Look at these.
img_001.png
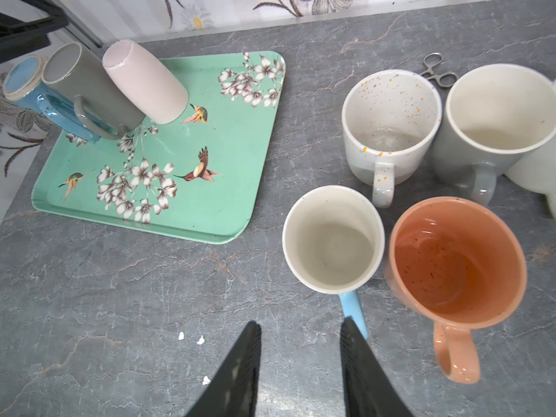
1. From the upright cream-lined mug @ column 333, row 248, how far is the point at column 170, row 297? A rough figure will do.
0.23m
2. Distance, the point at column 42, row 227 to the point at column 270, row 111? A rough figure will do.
0.45m
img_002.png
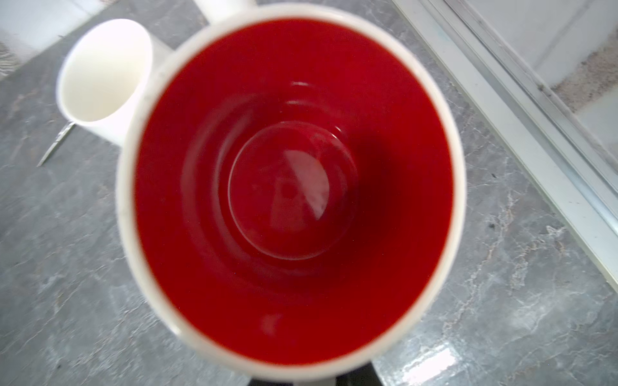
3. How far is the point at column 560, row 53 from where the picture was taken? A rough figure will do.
0.20m
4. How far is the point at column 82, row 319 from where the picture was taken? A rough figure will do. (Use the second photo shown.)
0.22m
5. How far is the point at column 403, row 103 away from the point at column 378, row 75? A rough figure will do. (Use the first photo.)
0.05m
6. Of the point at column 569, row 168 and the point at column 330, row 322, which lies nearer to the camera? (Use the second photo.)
The point at column 330, row 322
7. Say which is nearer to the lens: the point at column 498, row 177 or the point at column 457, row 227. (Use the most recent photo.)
The point at column 457, row 227
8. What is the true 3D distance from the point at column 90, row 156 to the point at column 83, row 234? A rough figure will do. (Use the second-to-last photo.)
0.14m
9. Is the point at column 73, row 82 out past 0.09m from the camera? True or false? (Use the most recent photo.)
True
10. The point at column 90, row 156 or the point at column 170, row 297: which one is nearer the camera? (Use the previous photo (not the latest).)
The point at column 170, row 297
